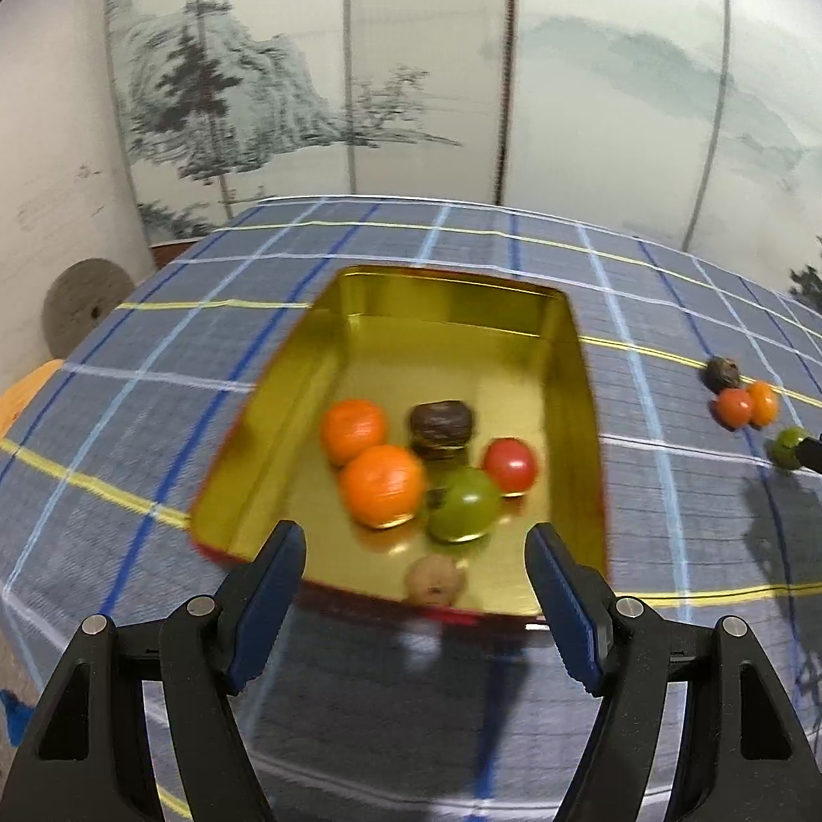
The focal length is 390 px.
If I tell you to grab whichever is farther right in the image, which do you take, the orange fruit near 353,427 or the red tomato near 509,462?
the red tomato
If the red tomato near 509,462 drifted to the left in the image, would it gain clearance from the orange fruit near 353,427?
no
